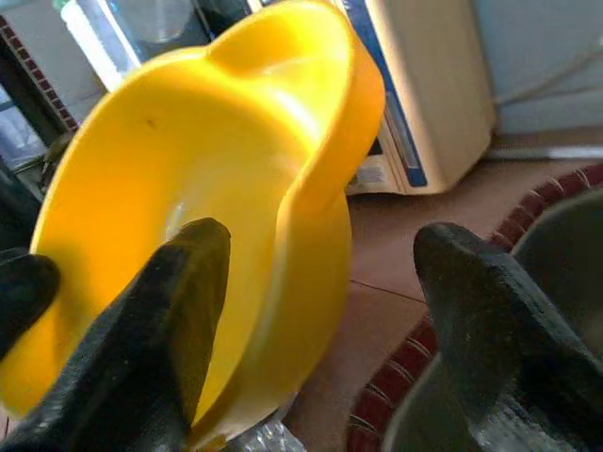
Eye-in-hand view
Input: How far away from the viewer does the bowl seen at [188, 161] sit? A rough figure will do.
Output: From where the picture was taken, the bowl seen at [188, 161] is about 150 mm away.
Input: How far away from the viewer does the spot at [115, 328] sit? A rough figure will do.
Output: From where the picture was taken, the spot at [115, 328] is about 58 mm away.
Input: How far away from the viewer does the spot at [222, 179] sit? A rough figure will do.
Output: From where the picture was taken, the spot at [222, 179] is about 150 mm away.
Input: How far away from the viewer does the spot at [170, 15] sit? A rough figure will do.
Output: From where the picture was taken, the spot at [170, 15] is about 407 mm away.
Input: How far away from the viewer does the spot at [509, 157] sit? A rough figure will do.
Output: From where the picture was taken, the spot at [509, 157] is about 365 mm away.
